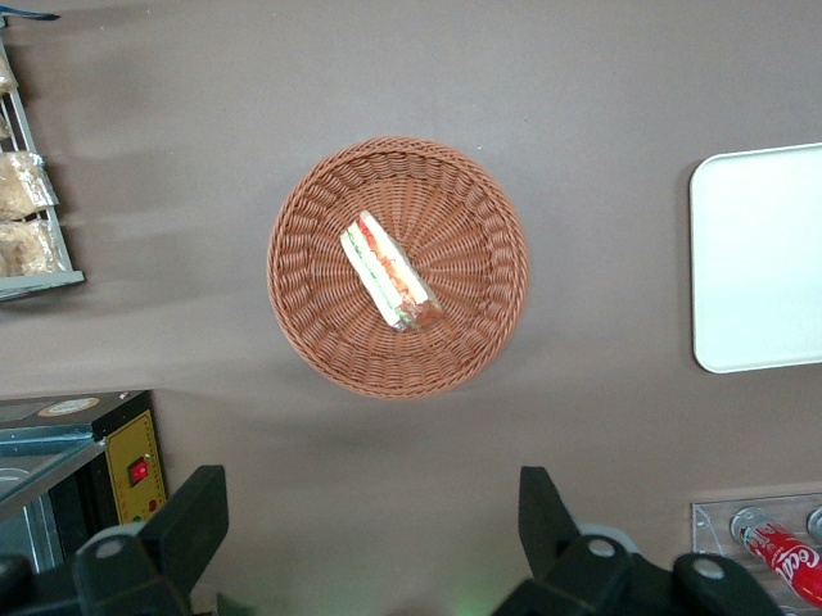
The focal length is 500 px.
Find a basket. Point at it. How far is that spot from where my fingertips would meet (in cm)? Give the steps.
Where the fingertips would meet: at (377, 474), depth ≈ 16.3 cm
Basket: at (308, 321), depth ≈ 59.6 cm
Ahead = object depth - fingertip depth = 59.6 - 16.3 = 43.3 cm
Right of the fingertips ≈ -11.4 cm
Down from the fingertips ≈ -4.4 cm
Straight-line distance = √(ahead² + right² + down²) = √(43.3² + (-11.4)² + (-4.4)²) = 45.0 cm
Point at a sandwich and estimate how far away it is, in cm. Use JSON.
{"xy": [385, 273], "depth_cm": 52.0}
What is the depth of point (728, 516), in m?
0.653
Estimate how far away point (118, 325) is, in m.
0.624
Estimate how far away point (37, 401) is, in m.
0.624
